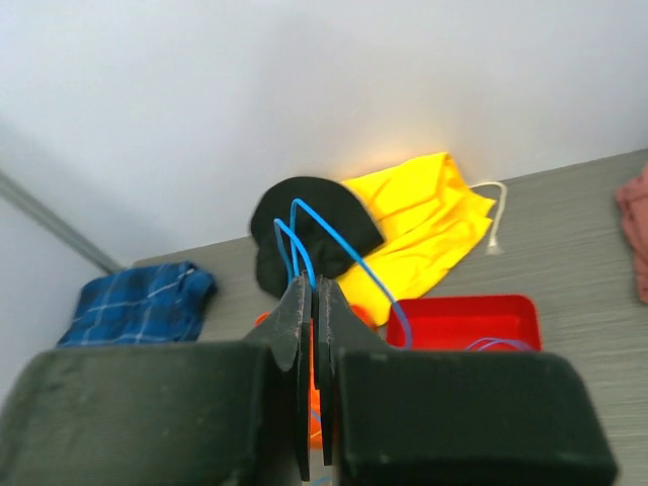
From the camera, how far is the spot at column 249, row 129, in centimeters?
~63.7 centimeters.
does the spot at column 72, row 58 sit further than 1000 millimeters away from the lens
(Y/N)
N.
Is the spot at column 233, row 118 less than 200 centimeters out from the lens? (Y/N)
Y.
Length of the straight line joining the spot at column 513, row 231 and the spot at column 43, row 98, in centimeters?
~76.6 centimeters.
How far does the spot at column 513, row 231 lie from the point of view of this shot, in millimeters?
~614 millimeters.
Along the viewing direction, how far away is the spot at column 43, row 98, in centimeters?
~61.7 centimeters.
